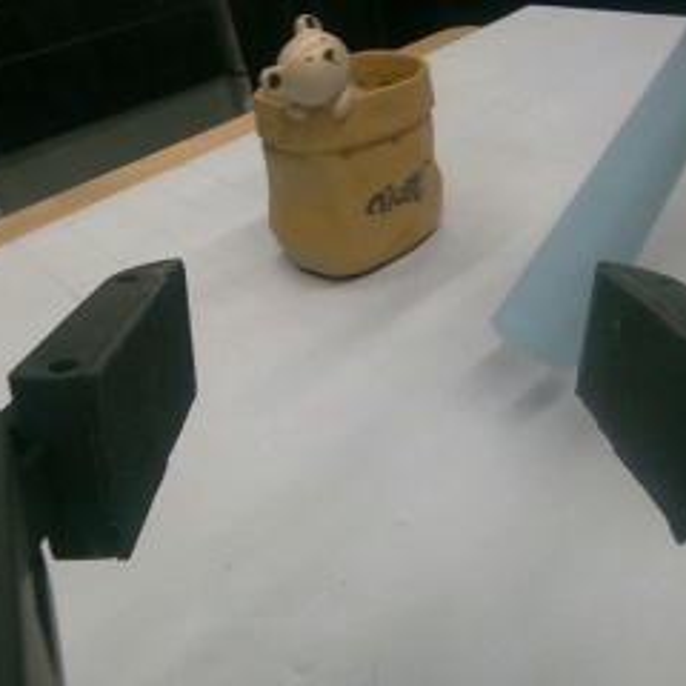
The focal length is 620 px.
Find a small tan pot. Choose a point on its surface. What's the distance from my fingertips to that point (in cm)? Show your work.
Where the fingertips would meet: at (386, 317), depth ~ 10.8 cm
Small tan pot: at (355, 175), depth ~ 25.4 cm
Forward = object depth - fingertip depth = 25.4 - 10.8 = 14.6 cm
Right of the fingertips ~ -0.6 cm
Down from the fingertips ~ -6.4 cm
Total distance = sqrt(forward**2 + right**2 + down**2) = sqrt(14.6**2 + (-0.6)**2 + (-6.4)**2) = 16.0 cm
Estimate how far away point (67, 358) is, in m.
0.078
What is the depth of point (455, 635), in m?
0.153
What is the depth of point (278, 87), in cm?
22.7
